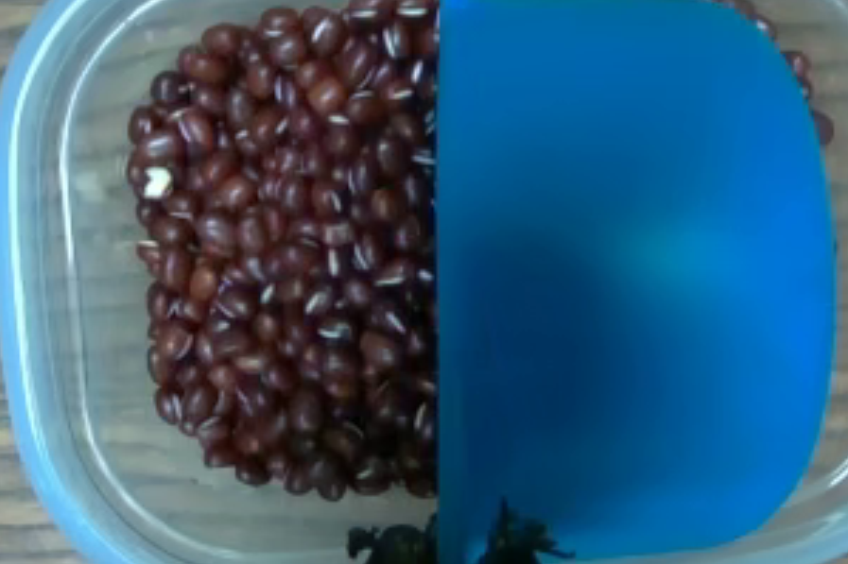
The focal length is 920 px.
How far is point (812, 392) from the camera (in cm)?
11.0
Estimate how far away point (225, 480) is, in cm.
21.1
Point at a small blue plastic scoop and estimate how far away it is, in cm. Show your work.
Pixel: (639, 293)
Edge pixels: (441, 283), (832, 283)
Span in the image = 832 - 441 = 391 px
Physical span ≈ 4.7 cm
Distance = focal length · physical span / span in the image = 920 · 4.7 / 391 = 11.1 cm
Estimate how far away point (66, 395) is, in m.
0.146
